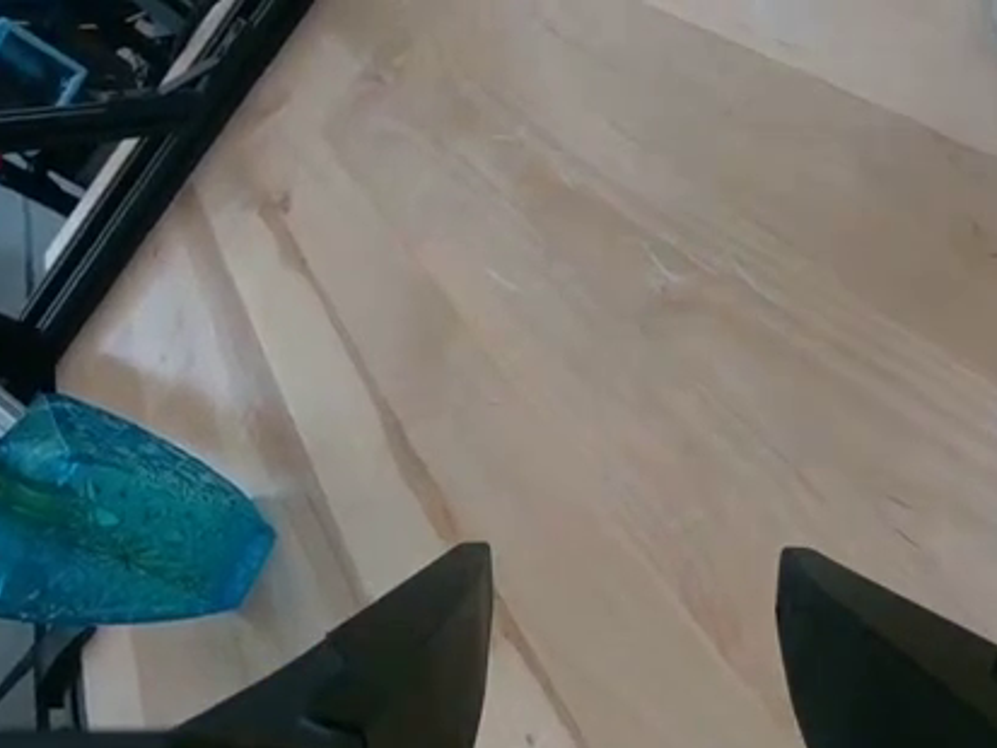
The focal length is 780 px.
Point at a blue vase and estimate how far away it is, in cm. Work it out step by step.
Location: (114, 539)
Edges: (16, 618), (125, 422)
Apparent size = sqrt((125 - 16)^2 + (618 - 422)^2) = 224 px
Real size ≈ 7.9 cm
Depth = focal length * real size / apparent size = 780 * 7.9 / 224 = 27.5 cm
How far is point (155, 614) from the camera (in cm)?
29.7
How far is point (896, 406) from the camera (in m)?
0.195
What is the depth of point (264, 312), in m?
0.411
